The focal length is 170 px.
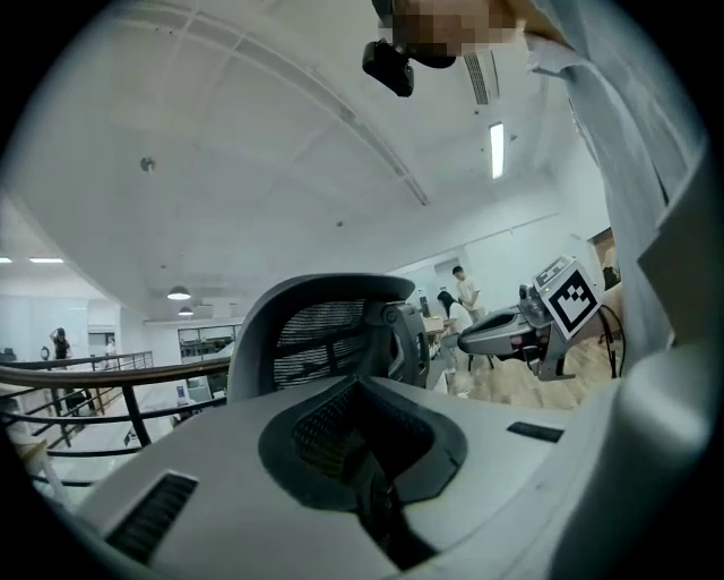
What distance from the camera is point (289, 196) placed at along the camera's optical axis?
2.530 meters

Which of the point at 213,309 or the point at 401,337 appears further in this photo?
the point at 213,309

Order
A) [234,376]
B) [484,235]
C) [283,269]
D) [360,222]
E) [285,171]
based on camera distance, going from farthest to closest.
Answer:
[283,269], [360,222], [484,235], [285,171], [234,376]

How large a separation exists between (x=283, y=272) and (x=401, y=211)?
3.685 meters

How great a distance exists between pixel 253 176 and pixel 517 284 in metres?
4.646

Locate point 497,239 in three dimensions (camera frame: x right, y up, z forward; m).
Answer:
(2.514, 0.932, 2.606)

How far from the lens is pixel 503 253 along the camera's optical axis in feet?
8.392

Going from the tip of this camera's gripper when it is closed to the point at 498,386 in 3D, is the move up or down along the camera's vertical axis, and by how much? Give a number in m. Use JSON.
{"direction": "down", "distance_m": 1.030}

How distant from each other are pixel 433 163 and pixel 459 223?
4.085ft

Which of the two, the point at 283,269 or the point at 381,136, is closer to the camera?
the point at 381,136

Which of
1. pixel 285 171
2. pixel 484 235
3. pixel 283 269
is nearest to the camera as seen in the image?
pixel 285 171

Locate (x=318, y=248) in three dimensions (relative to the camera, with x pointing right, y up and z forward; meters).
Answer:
(-1.121, 1.080, 4.324)

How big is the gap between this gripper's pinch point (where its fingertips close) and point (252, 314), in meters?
0.117

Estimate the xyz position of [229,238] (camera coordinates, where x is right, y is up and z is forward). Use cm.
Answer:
(-270.9, 105.6, 291.2)

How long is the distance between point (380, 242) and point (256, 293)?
4273 mm

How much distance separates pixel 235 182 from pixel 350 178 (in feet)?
5.799

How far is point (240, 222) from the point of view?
266.5cm

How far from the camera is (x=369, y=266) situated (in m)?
3.824

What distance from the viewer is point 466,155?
205.8cm

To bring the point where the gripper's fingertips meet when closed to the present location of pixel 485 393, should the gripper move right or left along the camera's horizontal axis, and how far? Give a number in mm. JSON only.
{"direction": "right", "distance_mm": 1339}

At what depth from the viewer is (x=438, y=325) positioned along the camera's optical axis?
2166 millimetres

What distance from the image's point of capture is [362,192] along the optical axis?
283.6 cm

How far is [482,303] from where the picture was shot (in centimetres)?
279.8

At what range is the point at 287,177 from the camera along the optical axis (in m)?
2.176

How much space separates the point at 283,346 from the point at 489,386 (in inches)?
91.13

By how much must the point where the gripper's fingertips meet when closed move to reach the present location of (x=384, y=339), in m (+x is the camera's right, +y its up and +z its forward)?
(0.021, -0.009, 0.101)

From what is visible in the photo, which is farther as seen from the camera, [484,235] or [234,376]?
[484,235]
